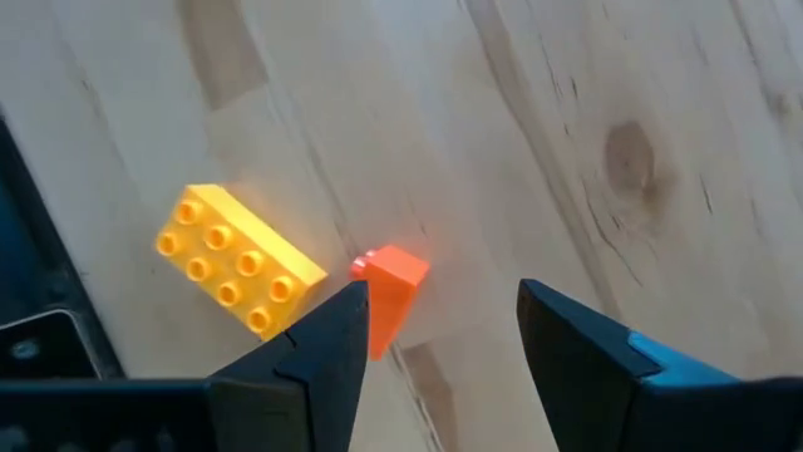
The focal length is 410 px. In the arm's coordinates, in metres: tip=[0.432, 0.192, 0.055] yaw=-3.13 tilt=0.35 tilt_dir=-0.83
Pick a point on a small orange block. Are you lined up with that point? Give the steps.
Small orange block: pixel (390, 288)
Going straight down, the gripper lands at: (468, 260)
Gap right in the image: about -0.023 m
Gap up in the image: about -0.005 m
Image right, in the arm's axes = (cos(yaw), sin(yaw)) = (cos(-3.13), sin(-3.13)) = (-1.000, -0.012)
Image up, in the arm's axes = (-sin(yaw), cos(yaw)) = (0.012, -1.000)
Move = gap right * image right + gap up * image up = -0.023 * (-1.000, -0.012) + (-0.005) * (0.012, -1.000) = (0.023, 0.005) m
New position = tip + move = (0.432, 0.192) + (0.023, 0.005) = (0.455, 0.197) m
Distance to move = sqrt(0.023^2 + 0.005^2) = 0.024 m
Lined up (within 0.02 m)? 0.024 >= 0.02, so no
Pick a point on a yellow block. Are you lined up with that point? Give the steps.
Yellow block: pixel (239, 261)
Going straight down, the gripper lands at: (468, 260)
Gap right in the image: about -0.086 m
Gap up in the image: about 0.000 m
Image right, in the arm's axes = (cos(yaw), sin(yaw)) = (cos(-3.13), sin(-3.13)) = (-1.000, -0.012)
Image up, in the arm's axes = (-sin(yaw), cos(yaw)) = (0.012, -1.000)
Move = gap right * image right + gap up * image up = -0.086 * (-1.000, -0.012) + 0.000 * (0.012, -1.000) = (0.086, 0.001) m
New position = tip + move = (0.432, 0.192) + (0.086, 0.001) = (0.518, 0.193) m
Distance to move = sqrt(0.086^2 + 0.001^2) = 0.086 m
Lined up (within 0.02 m)? 0.086 >= 0.02, so no
